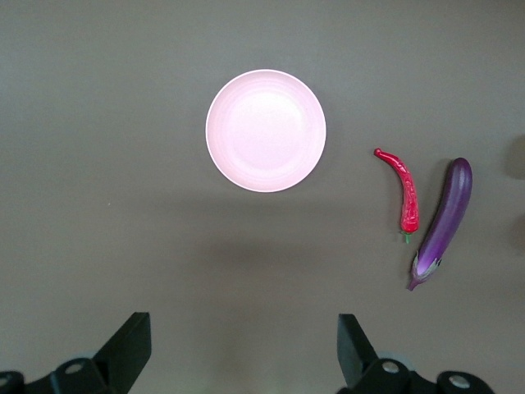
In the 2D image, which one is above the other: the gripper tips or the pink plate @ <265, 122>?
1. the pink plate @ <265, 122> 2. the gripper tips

1. the pink plate @ <265, 122>

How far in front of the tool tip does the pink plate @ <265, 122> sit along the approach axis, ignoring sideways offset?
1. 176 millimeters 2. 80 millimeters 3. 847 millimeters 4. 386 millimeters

4. 386 millimeters

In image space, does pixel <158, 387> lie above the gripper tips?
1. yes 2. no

2. no

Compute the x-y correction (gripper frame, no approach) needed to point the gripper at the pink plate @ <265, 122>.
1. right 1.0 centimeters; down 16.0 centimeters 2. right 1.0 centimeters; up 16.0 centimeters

2. right 1.0 centimeters; up 16.0 centimeters

